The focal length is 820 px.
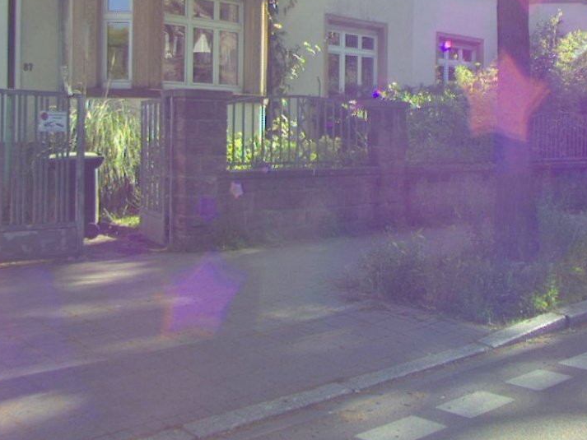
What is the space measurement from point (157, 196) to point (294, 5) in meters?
8.34

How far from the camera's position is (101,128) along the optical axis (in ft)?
39.8

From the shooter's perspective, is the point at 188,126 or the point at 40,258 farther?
the point at 188,126

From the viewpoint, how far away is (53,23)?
521 inches

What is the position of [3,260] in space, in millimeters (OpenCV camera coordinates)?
(-2864, 369, 8164)

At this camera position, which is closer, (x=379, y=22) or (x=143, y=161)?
(x=143, y=161)

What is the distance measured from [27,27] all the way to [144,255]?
594cm

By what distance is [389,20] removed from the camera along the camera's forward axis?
18837 millimetres

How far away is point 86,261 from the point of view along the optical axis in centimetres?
832

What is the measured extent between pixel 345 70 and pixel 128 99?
650cm

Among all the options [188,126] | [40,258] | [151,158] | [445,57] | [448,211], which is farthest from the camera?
[445,57]

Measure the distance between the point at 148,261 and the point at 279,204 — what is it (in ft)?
7.48

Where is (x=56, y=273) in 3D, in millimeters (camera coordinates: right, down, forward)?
(-2213, 466, 7703)

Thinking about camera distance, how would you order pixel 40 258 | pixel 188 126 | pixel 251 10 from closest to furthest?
pixel 40 258 < pixel 188 126 < pixel 251 10

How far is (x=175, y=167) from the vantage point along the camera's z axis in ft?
30.7

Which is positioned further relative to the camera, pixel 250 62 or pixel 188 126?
pixel 250 62

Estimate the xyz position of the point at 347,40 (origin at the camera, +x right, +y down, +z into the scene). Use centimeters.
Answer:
(134, -428, 1990)

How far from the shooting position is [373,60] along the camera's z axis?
1923 cm

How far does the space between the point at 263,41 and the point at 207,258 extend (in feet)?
24.9

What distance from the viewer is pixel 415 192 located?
39.5 feet

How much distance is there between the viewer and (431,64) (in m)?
20.1

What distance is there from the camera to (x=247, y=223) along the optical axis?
32.3 ft

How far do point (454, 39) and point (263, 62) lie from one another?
7477 millimetres
